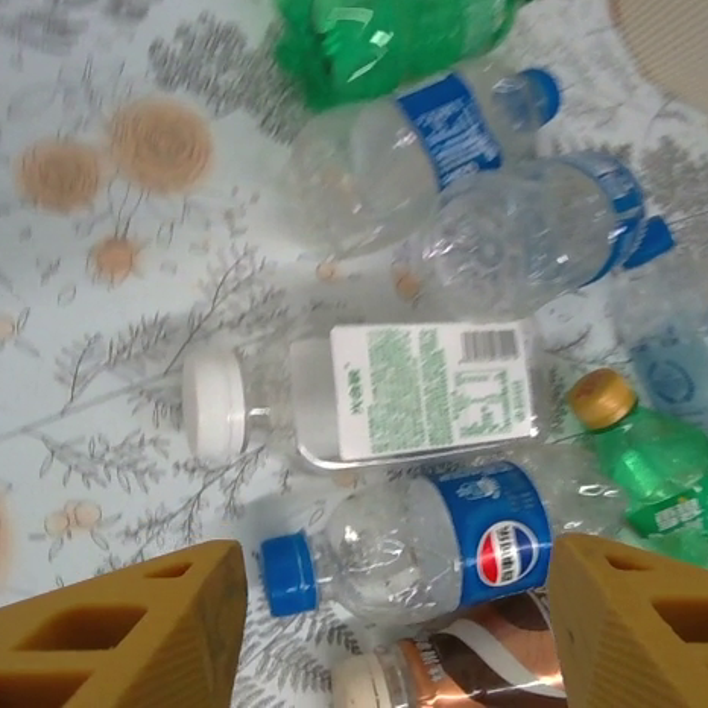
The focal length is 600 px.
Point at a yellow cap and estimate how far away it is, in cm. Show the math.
Location: (603, 398)
Opposite edges: (581, 419), (622, 378)
Apparent size = sqrt((622 - 581)^2 + (419 - 378)^2) = 58 px
Physical size: about 2.8 cm
Depth = focal length * physical size / apparent size = 600 * 2.8 / 58 = 29.0 cm
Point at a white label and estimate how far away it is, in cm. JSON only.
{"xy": [407, 389], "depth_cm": 24.6}
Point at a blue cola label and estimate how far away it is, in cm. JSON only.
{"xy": [494, 529], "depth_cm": 23.5}
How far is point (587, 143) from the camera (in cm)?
36.3
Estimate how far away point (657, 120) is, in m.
0.39
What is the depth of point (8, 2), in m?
0.23
